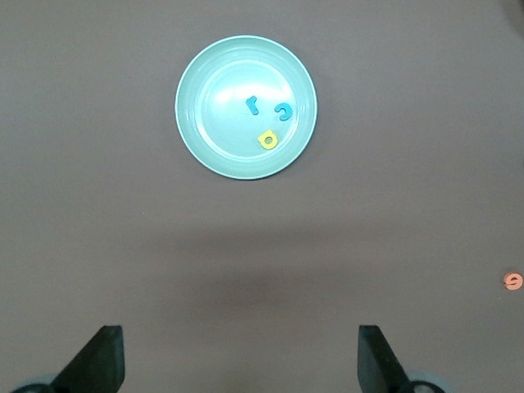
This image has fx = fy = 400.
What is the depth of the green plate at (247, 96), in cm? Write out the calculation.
Actual span ≈ 19.9 cm
Edge pixels: (246, 36), (246, 179)
Span in pixels = 179 − 36 = 143 px
Depth = focal length × actual span / span in pixels = 400 × 19.9 / 143 = 55.7 cm
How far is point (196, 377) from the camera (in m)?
0.627
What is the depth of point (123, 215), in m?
0.598
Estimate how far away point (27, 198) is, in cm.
59.6
